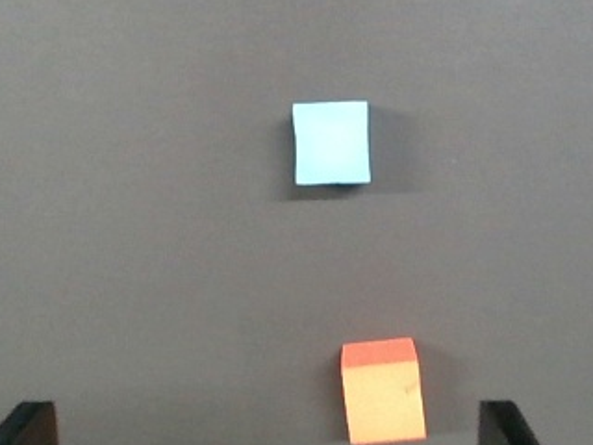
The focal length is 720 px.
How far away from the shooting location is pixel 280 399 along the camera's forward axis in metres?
0.63

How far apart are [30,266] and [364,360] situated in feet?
0.98

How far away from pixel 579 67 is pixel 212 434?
17.29 inches

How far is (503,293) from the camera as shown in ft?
1.98

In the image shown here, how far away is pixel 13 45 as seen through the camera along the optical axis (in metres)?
0.60

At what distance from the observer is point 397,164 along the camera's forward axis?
23.45 inches

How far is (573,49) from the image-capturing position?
57.1 centimetres

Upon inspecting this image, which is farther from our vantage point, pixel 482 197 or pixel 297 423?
pixel 297 423

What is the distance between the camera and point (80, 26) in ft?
1.96

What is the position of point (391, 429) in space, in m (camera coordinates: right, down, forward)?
(0.075, 0.161, 0.572)

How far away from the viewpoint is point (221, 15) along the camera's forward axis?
1.931 ft

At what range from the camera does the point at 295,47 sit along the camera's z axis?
1.929 ft

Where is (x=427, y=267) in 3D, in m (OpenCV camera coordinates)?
(0.110, 0.037, 0.606)

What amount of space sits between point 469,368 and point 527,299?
0.248 feet

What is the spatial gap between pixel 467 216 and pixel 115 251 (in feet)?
0.99

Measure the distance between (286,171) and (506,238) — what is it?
192 millimetres

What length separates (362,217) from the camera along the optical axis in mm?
604

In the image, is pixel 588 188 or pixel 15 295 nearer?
pixel 588 188

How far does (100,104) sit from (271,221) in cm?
17.6

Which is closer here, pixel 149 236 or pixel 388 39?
pixel 388 39

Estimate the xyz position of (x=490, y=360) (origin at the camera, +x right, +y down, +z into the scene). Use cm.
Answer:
(16.4, 11.6, 61.2)
